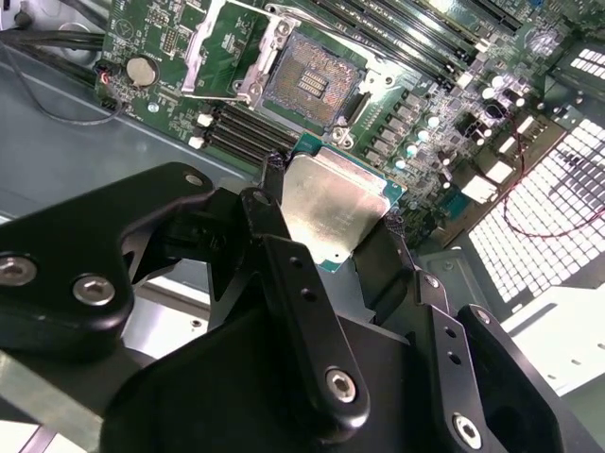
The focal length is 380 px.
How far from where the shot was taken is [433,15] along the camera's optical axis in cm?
24.3

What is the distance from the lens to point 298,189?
0.146 m

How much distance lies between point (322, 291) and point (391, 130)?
23.2 centimetres

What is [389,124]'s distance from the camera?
0.282 meters

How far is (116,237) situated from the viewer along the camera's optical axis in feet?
0.249

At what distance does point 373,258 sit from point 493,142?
0.673 ft

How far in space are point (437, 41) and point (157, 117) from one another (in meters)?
0.213

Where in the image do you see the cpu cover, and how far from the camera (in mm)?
(216, 49), 261 mm

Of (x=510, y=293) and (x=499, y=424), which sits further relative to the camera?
(x=510, y=293)

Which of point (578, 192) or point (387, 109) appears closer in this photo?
point (578, 192)

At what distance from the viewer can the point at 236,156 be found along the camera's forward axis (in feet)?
1.001

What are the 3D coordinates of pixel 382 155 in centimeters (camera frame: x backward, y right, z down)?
(-30.3, 6.6, -5.6)

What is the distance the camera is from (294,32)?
0.819ft

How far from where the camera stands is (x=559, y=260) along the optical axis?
220mm

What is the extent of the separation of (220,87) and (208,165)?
0.202 ft

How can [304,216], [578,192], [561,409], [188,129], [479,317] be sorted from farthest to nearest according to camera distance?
[188,129]
[578,192]
[304,216]
[479,317]
[561,409]

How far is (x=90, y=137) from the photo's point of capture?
0.830 feet

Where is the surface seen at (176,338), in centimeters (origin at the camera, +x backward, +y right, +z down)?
(-40.3, -13.5, 12.3)
